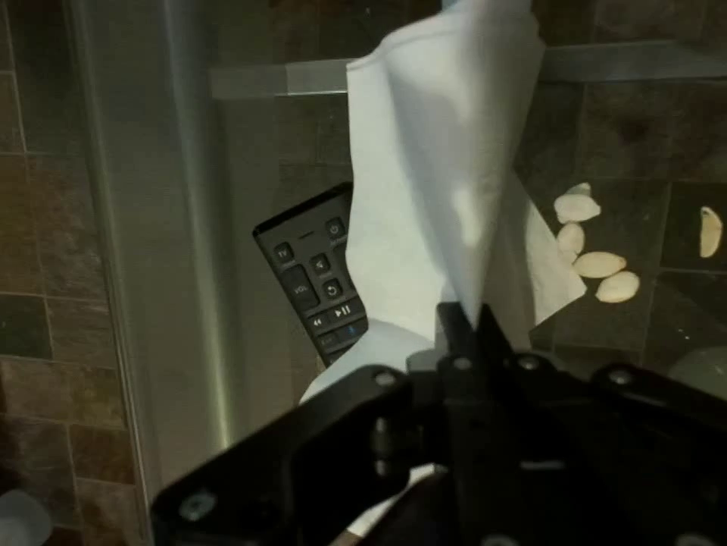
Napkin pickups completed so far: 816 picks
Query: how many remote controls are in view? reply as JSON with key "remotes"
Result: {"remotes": 1}
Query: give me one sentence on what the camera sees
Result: A black gripper holds a white napkin over a see-through surface with some pale seed-like pieces lying to the right.
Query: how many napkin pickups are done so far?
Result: 816 picks have been completed so far.
Query: What's the straight distance from the white napkin at (401,190) over to pixel (185,277), in metres? Return JSON.
Result: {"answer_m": 0.183}
Query: Depth of pixel (338,162) minus depth of pixel (430,93), in metres? Return JSON.
Result: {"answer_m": 0.131}
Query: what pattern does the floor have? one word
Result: Tiled
